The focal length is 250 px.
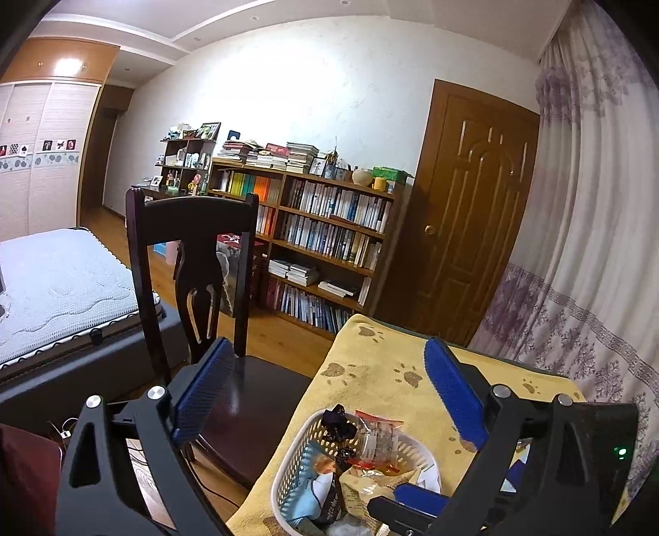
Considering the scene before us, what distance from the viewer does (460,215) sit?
61.16 inches

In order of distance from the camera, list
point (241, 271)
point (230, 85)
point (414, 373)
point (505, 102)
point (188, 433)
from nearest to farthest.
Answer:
point (188, 433), point (414, 373), point (241, 271), point (505, 102), point (230, 85)

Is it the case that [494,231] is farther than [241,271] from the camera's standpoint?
Yes

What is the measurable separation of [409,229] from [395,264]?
27.3 cm

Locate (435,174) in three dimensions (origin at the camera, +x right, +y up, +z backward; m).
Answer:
(0.752, 0.658, -1.557)

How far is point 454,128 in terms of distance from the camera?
1.431m

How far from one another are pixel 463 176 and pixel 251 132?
6.051 ft

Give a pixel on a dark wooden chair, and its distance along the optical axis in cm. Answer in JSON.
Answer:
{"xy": [194, 256], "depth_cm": 56.3}

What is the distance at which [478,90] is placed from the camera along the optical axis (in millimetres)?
1279

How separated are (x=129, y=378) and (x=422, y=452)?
1.211m

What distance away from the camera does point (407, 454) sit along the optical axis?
9.10 inches

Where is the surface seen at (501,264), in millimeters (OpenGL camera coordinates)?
(1238, 34, -1493)

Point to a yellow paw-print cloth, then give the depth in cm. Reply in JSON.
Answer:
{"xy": [383, 371], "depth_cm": 43.7}

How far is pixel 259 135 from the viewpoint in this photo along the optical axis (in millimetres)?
2013

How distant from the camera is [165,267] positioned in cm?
218.5

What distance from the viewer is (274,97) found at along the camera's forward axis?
74.67 inches

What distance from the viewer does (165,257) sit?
236.8 cm

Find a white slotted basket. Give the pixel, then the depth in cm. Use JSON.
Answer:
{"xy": [288, 478], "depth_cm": 15.9}

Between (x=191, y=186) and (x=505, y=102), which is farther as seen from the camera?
(x=191, y=186)

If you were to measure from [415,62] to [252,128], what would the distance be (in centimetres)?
155.5
